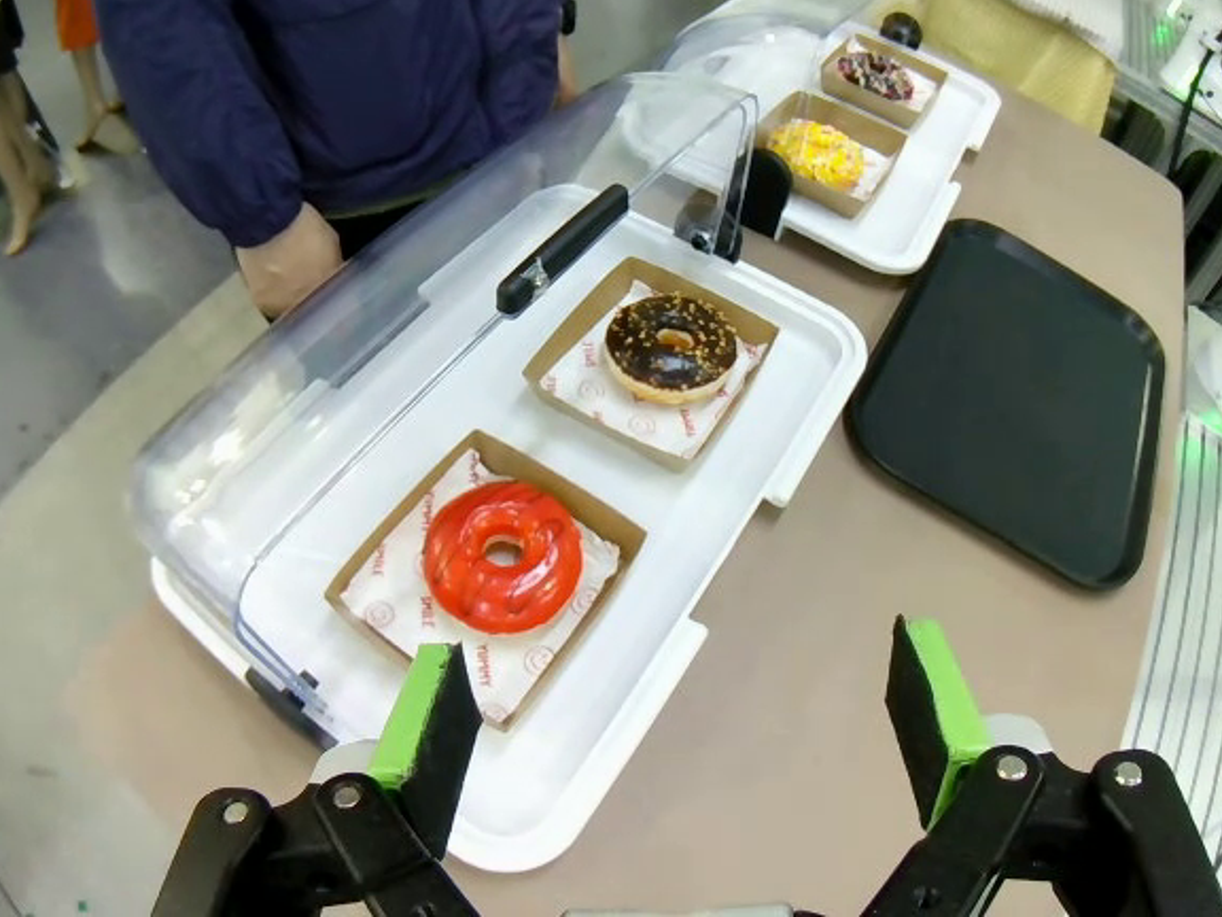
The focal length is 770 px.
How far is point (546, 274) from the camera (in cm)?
32.5
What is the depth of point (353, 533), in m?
0.457
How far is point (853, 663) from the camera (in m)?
0.442
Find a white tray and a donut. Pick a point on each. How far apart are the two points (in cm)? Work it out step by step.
White tray: pixel (539, 777), depth ≈ 38.1 cm
Donut: pixel (497, 597), depth ≈ 40.6 cm
Difference across the image ≈ 9.9 cm
Depth difference = 40.6 − 38.1 = 2.5 cm
Total distance = √(difference across the image² + depth difference²) = √(9.9² + 2.5²) = 10.2 cm
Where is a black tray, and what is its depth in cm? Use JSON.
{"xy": [1010, 391], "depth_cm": 58.5}
